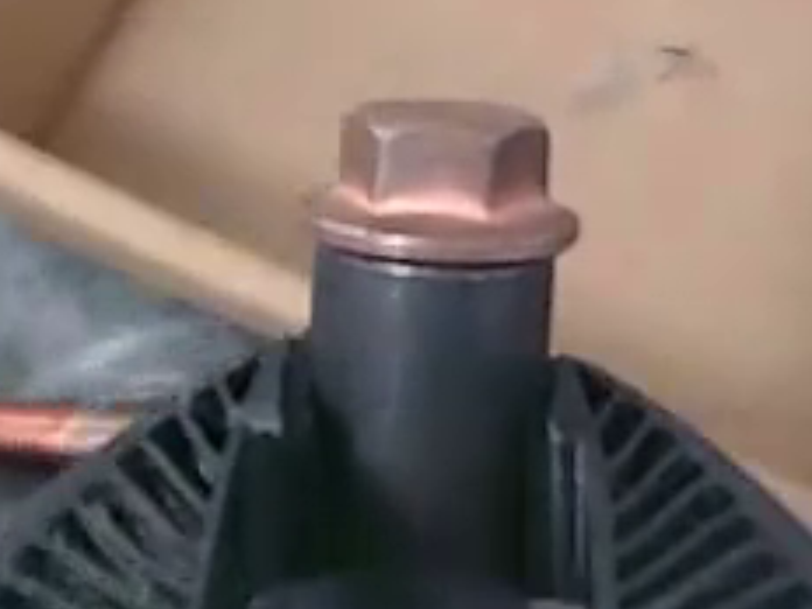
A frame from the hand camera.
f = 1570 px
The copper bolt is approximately 1.5 cm in width.
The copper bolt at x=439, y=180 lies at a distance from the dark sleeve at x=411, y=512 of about 2.4 cm.
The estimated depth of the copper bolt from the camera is 11.3 cm.
